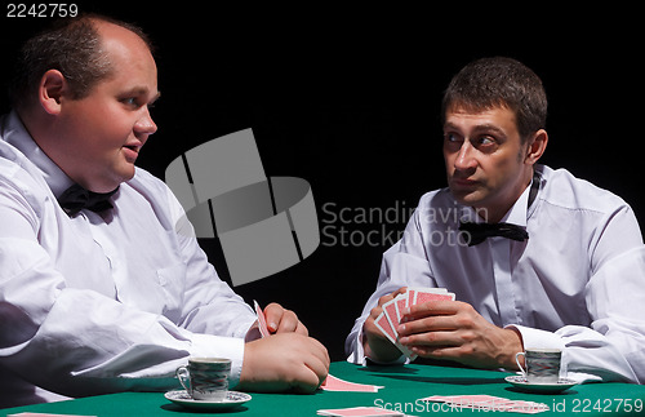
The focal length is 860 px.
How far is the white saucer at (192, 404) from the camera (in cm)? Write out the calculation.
Opposite edges: (164, 398), (251, 399)
Real span ≈ 18.9 cm
Span in the image = sqrt((251 - 164)^2 + (399 - 398)^2) = 87 px
Distance from the camera = focal length * real span / span in the image = 860 * 18.9 / 87 = 186.8 cm
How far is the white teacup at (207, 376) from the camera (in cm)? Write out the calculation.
Opposite edges: (176, 374), (230, 374)
Real span ≈ 11.8 cm
Span in the image = 230 - 176 = 54 px
Distance from the camera = focal length * real span / span in the image = 860 * 11.8 / 54 = 187.9 cm
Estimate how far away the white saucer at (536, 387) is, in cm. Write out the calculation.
Opposite edges: (504, 379), (576, 384)
Real span ≈ 19.2 cm
Span in the image = sqrt((576 - 504)^2 + (384 - 379)^2) = 72 px
Distance from the camera = focal length * real span / span in the image = 860 * 19.2 / 72 = 229.3 cm
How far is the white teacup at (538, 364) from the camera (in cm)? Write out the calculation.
Opposite edges: (515, 360), (561, 360)
Real span ≈ 12.3 cm
Span in the image = 561 - 515 = 46 px
Distance from the camera = focal length * real span / span in the image = 860 * 12.3 / 46 = 230.0 cm
